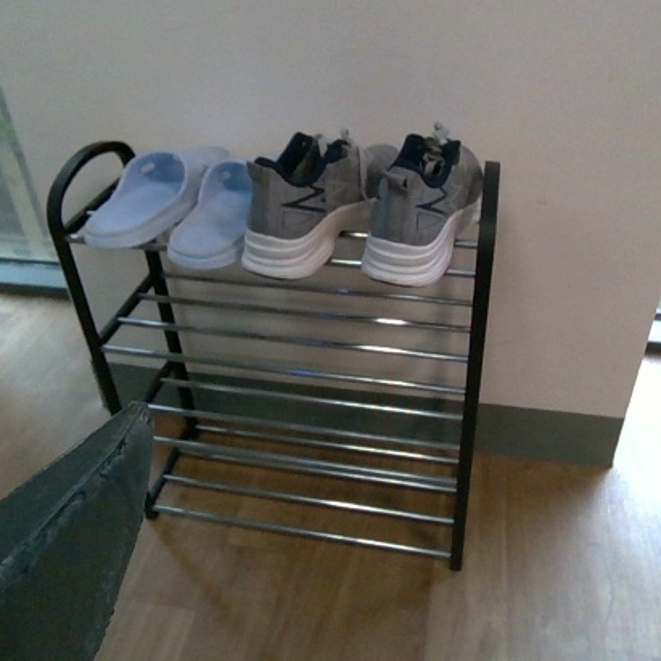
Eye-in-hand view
How long is the sneaker at column 428, row 195 from one end to the other, in millimeters? Reply in plain English.
Answer:
Around 145 mm long.
How far away does the sneaker at column 428, row 195 sit from the point where this was shot, in millimeters? Reply in plain English.
Answer:
That's 590 mm.
